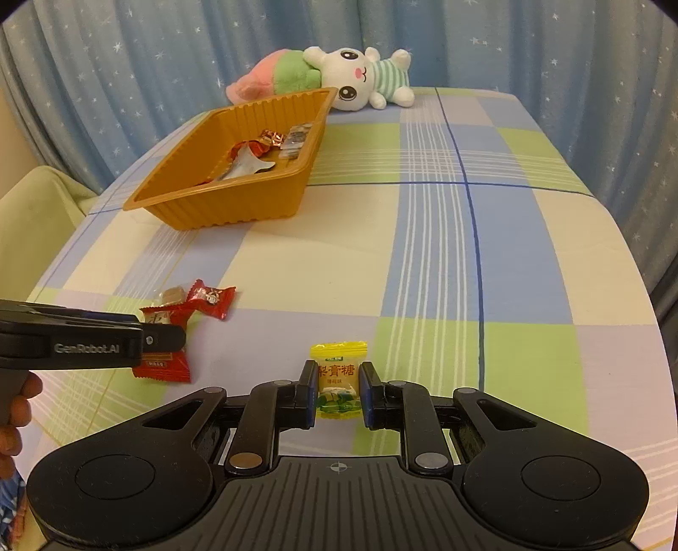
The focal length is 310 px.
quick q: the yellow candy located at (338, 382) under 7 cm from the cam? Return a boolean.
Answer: False
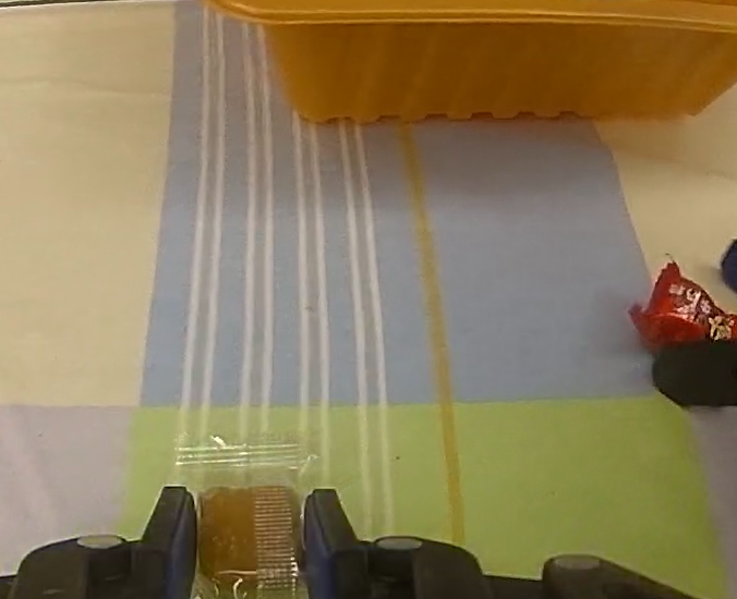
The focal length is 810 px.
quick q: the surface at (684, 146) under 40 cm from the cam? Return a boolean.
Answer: True
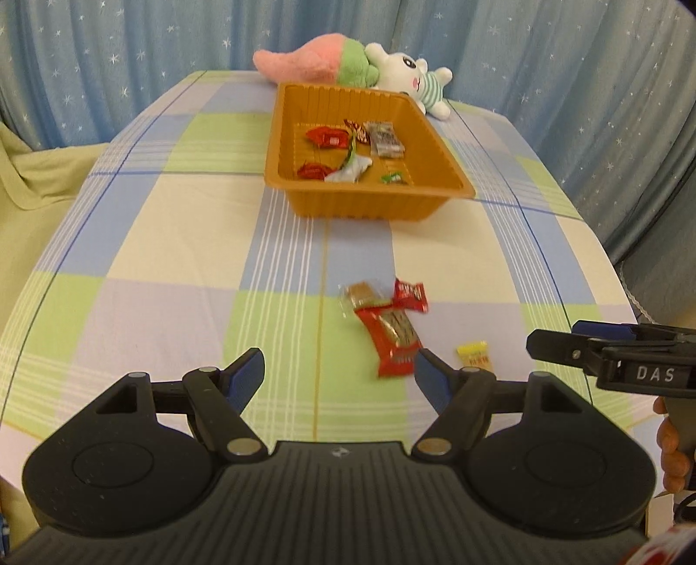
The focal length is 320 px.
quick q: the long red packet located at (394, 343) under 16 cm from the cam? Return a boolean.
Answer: False
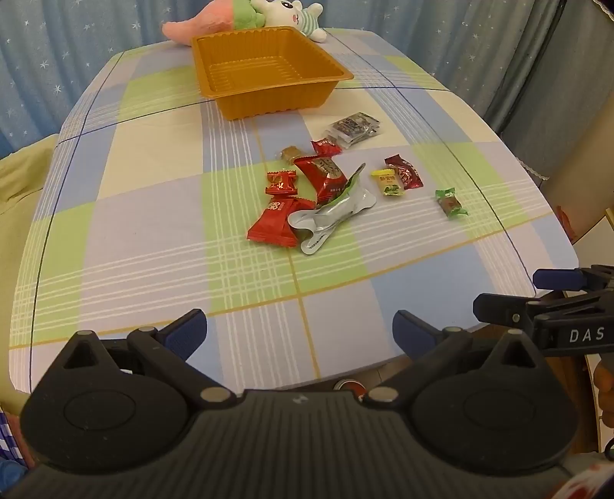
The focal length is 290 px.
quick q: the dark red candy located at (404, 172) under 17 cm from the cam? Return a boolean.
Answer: False
